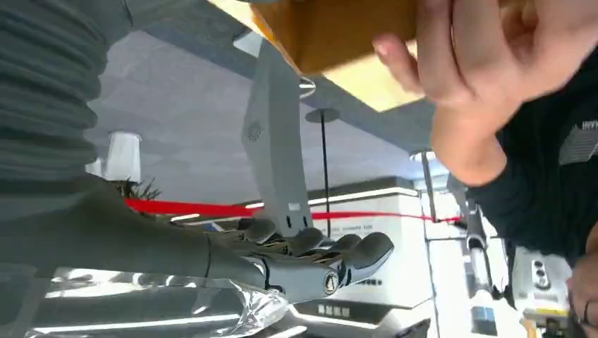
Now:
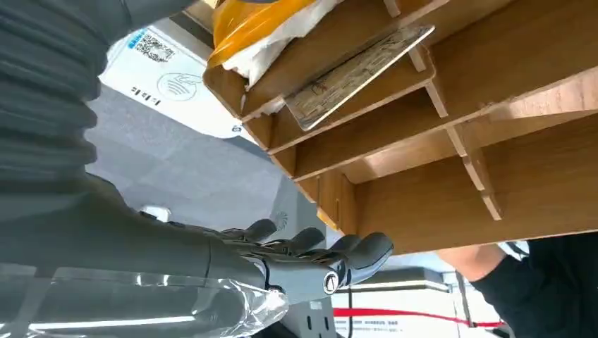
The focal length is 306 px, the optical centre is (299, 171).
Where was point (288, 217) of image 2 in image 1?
[260, 129]
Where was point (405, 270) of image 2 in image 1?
[377, 180]
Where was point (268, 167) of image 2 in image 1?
[236, 80]
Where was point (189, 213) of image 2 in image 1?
[160, 137]
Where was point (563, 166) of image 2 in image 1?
out of view
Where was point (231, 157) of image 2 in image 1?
[196, 71]
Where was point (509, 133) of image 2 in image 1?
out of view
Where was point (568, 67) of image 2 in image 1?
out of view
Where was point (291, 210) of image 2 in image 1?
[263, 120]
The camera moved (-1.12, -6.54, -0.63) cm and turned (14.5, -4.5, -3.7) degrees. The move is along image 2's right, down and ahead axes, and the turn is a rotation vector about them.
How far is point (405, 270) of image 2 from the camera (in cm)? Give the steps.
Match in image 1: (377, 180)
Lens distortion: small
Corrected for the turn = (377, 180) rotated by (-14.5, 4.5, 3.7) degrees = (404, 267)
Shift in y = 267 − 270 = -3 px, too small to triangulate
Estimated depth ≈ 504.9 cm
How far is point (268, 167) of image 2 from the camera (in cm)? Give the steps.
Match in image 1: (236, 80)
Lens distortion: small
Corrected for the turn = (236, 80) rotated by (-14.5, 4.5, 3.7) degrees = (266, 158)
Shift in y = 158 − 167 = -9 px, too small to triangulate
Estimated depth ≈ 208.6 cm
